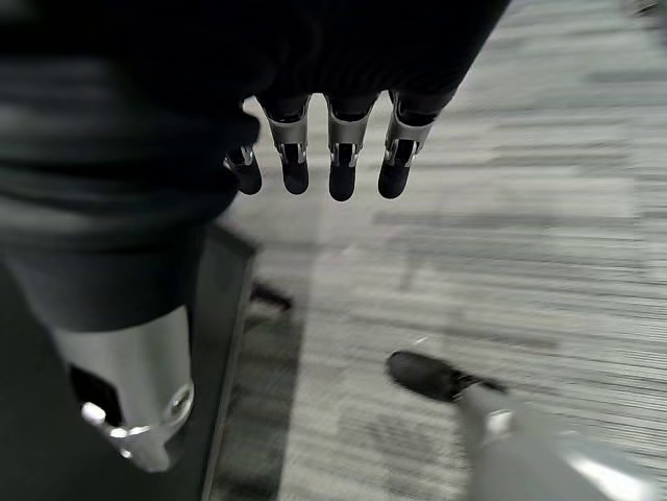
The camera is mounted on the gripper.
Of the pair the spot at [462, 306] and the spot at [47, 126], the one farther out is the spot at [462, 306].
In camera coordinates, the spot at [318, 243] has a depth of 687 mm.
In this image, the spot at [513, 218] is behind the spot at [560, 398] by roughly 93 mm.
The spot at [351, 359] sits 603 mm from the camera.
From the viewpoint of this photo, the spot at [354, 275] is 645 mm away.
